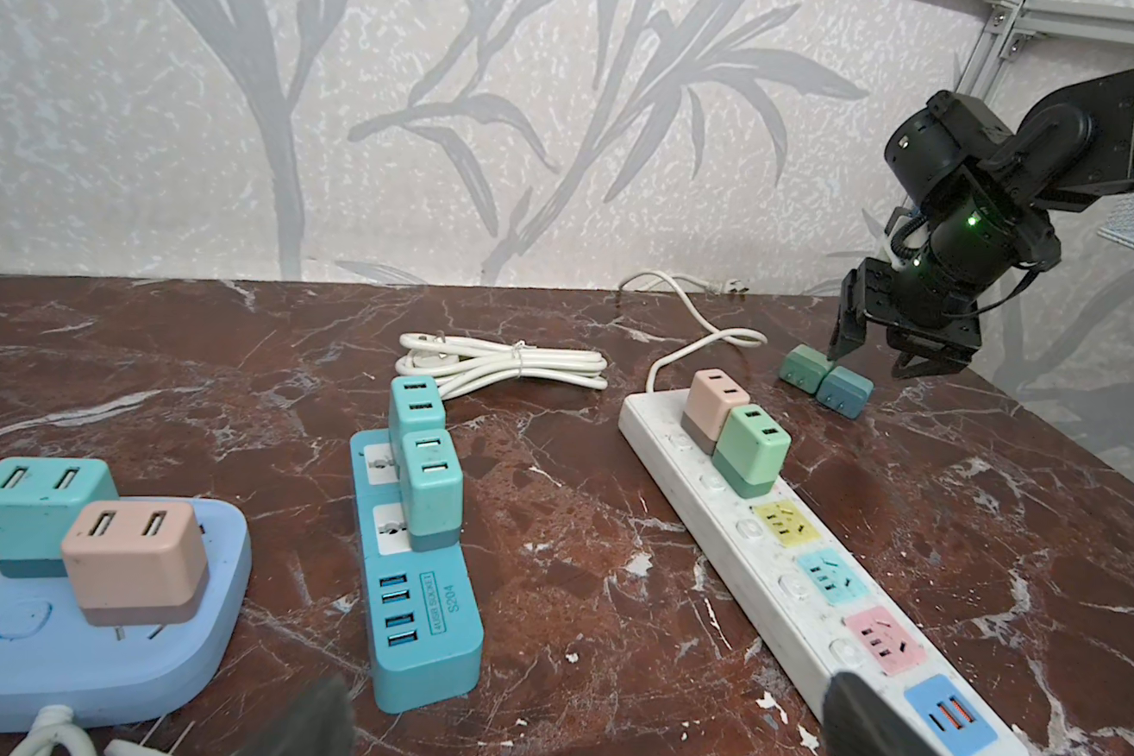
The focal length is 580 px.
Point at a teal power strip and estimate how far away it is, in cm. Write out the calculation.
Position in the image: (426, 633)
Edges: (363, 574), (464, 564)
Size in pixels = √((464 − 363)² + (574 − 564)²) = 101 px
Physical size ≈ 5.0 cm
Depth = focal length × physical size / size in pixels = 580 × 5.0 / 101 = 28.7 cm
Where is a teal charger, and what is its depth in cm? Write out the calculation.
Position in the image: (29, 496)
Edges: (43, 457), (43, 576)
Size in pixels = 576 − 457 = 119 px
Physical size ≈ 4.9 cm
Depth = focal length × physical size / size in pixels = 580 × 4.9 / 119 = 23.9 cm
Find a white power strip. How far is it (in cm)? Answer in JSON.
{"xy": [828, 622], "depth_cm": 32.6}
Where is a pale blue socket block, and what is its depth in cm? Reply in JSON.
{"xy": [845, 388], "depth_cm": 56.7}
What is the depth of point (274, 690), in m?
0.270
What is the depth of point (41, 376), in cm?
40.0
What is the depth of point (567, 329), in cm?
60.2
